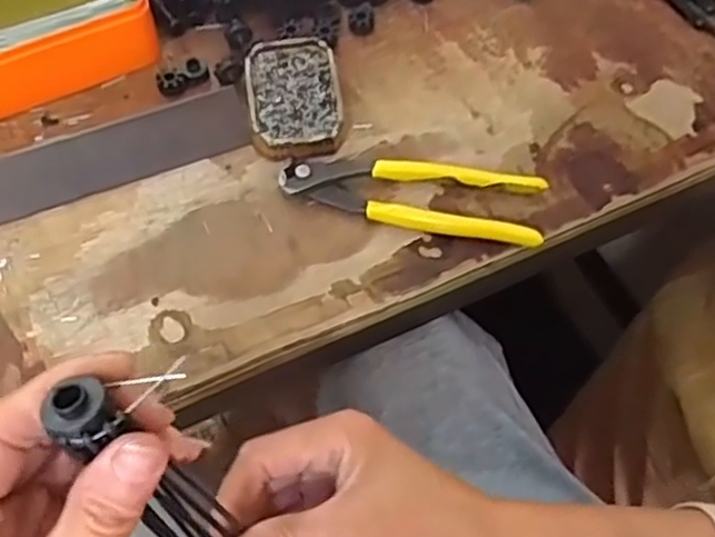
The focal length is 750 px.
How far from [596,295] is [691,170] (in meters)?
0.652

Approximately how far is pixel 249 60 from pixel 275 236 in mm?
126

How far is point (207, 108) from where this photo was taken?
1.629 feet

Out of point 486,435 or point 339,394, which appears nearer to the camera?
point 486,435

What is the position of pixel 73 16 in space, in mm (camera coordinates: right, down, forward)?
(-202, -178, 545)

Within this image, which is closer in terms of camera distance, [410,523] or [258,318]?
[410,523]

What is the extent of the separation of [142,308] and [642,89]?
1.193 feet

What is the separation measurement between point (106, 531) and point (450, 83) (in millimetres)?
408

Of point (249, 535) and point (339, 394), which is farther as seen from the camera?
point (339, 394)

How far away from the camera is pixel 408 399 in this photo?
1.576ft

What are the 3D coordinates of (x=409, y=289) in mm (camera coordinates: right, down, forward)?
(31, 14, 455)

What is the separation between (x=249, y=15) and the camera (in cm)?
55.5

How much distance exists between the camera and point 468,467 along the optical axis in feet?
1.522

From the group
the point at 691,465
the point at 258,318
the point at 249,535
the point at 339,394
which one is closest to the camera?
the point at 249,535

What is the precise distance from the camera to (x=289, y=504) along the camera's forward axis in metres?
0.351

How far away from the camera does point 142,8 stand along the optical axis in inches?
20.14

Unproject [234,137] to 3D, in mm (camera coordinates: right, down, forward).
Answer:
(-82, -85, 501)

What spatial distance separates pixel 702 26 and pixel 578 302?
0.673 m

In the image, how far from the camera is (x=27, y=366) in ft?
1.383

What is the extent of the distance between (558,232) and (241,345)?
21.0 centimetres

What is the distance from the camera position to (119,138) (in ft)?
1.602

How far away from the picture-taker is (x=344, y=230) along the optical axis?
18.75 inches

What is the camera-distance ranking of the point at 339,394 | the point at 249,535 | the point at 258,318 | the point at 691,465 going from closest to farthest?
the point at 249,535 → the point at 258,318 → the point at 339,394 → the point at 691,465
